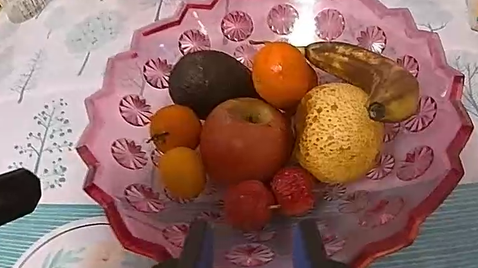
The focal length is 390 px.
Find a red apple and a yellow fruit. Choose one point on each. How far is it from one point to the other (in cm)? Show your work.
Red apple: at (244, 136), depth ≈ 26.1 cm
Yellow fruit: at (337, 136), depth ≈ 24.3 cm
Offset across the image ≈ 5.9 cm
Depth offset = 26.1 − 24.3 = 1.8 cm
Straight-line distance = √(offset across the image² + depth offset²) = √(5.9² + 1.8²) = 6.2 cm
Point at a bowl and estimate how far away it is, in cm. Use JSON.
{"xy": [370, 218], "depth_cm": 23.0}
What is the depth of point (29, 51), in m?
0.47
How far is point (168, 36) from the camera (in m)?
0.34
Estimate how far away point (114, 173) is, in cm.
26.1
